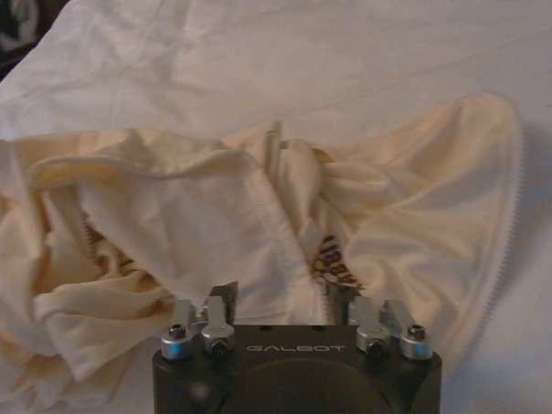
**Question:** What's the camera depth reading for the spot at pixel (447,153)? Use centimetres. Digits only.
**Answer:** 28.8

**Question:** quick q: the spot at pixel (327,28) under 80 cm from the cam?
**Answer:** yes

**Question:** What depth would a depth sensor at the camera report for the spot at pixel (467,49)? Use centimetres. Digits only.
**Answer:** 40.6

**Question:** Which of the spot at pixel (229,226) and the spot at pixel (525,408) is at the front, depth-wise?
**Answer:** spot at pixel (525,408)

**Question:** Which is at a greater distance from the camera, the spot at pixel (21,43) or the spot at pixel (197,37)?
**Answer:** spot at pixel (21,43)

